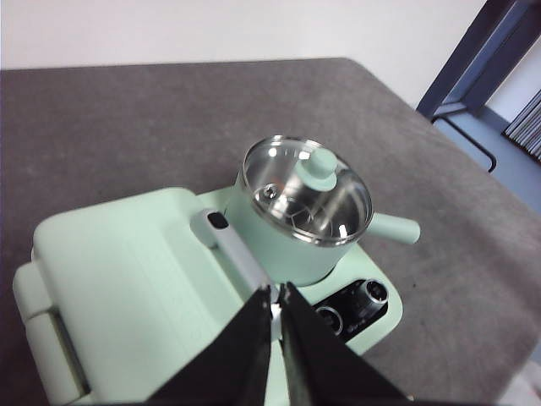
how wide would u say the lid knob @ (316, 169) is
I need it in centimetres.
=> approximately 4.2 cm
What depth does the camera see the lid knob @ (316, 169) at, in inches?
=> approximately 15.7 in
